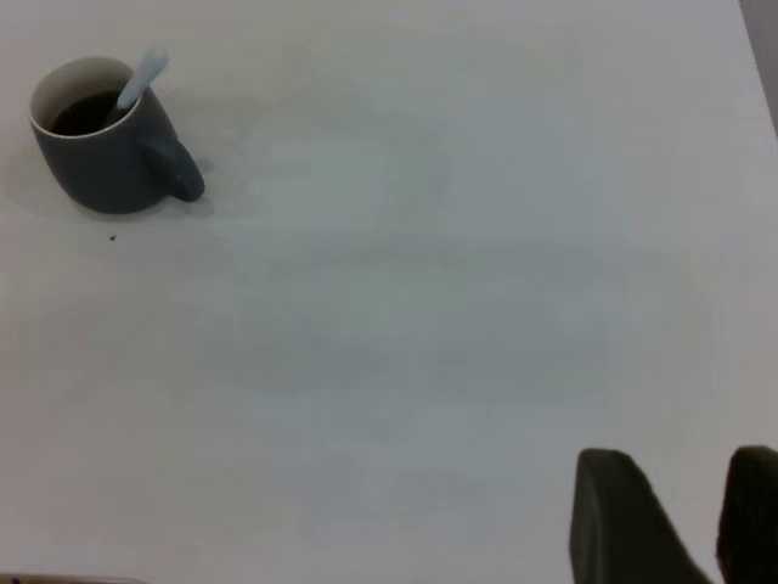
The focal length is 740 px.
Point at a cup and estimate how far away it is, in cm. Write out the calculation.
Position in the image: (117, 169)
Edge pixels: (55, 175), (163, 112)
Size in the image = √((163 - 55)² + (175 - 112)²) = 125 px
Actual size ≈ 9.1 cm
Distance from the camera = focal length · actual size / size in the image = 740 · 9.1 / 125 = 53.9 cm
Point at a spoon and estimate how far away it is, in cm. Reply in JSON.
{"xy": [154, 60], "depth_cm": 51.2}
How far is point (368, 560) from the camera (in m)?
0.45
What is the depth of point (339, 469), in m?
0.48
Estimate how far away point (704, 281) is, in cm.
54.7
